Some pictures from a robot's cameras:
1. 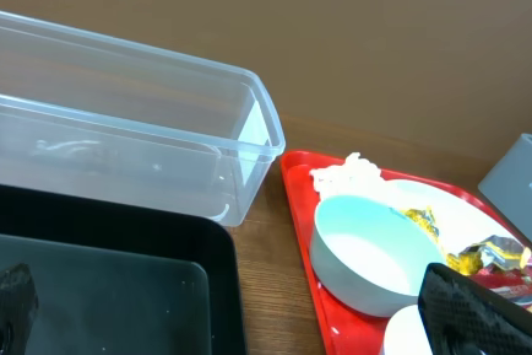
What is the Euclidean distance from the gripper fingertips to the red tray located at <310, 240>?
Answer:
27.1 centimetres
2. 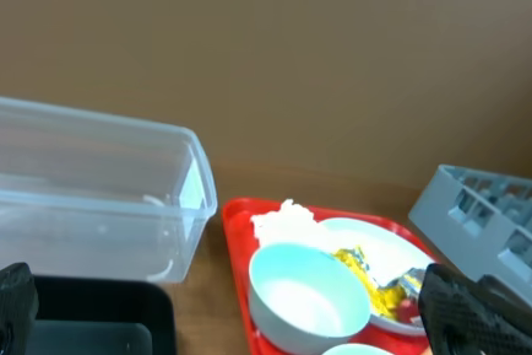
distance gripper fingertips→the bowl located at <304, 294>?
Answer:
36.5 centimetres
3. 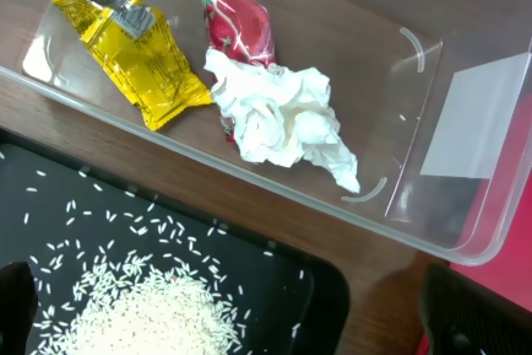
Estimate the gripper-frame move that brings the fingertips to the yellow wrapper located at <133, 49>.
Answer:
Left 6.0 centimetres; up 1.6 centimetres; forward 17.3 centimetres
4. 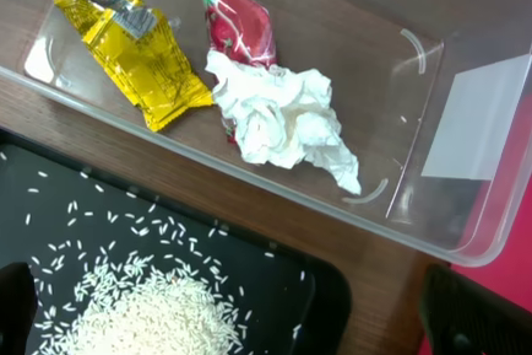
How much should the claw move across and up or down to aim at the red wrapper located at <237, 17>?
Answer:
Right 0.4 centimetres; up 3.1 centimetres
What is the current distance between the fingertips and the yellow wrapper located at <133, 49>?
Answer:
18.3 centimetres
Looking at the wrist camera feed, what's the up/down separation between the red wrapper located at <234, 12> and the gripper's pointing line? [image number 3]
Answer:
Up 3.4 centimetres
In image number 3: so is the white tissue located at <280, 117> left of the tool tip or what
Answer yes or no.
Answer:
No
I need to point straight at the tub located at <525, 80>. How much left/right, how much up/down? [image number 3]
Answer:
Right 17.0 centimetres; up 0.5 centimetres
